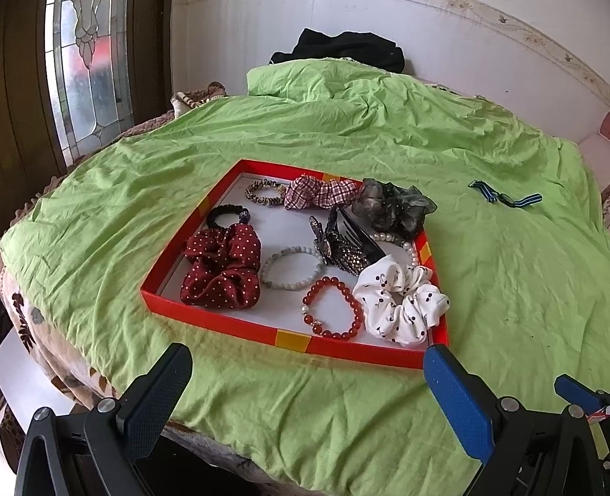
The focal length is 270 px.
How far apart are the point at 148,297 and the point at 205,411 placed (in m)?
0.104

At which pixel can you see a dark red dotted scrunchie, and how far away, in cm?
[222, 271], 23.1 cm

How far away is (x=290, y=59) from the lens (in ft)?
2.375

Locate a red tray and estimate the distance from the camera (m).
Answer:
(229, 329), 0.205 m

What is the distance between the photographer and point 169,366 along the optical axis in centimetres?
8.5

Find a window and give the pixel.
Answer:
(84, 57)

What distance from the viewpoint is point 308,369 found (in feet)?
0.614

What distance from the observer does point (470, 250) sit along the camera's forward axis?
1.145 feet

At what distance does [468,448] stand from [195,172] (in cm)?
45.1

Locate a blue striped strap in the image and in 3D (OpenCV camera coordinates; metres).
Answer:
(505, 196), at (0.478, -0.132, 0.522)

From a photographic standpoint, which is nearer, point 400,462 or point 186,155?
point 400,462

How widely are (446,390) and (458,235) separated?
352mm

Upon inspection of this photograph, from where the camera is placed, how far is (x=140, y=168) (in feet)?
1.242

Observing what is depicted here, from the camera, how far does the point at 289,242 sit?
30.2 cm

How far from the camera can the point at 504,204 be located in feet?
1.627

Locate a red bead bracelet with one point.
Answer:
(333, 307)

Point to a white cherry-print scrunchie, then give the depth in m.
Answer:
[400, 307], 0.218 m

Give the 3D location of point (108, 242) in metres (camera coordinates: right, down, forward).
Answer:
(-0.230, -0.011, 0.261)

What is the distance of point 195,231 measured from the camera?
11.45 inches

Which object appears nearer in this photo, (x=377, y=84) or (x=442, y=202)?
(x=442, y=202)

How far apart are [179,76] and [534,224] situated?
4.652 ft

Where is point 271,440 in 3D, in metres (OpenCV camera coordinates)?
(-0.024, 0.134, 0.156)

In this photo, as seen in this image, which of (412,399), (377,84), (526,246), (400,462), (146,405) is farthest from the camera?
(377,84)
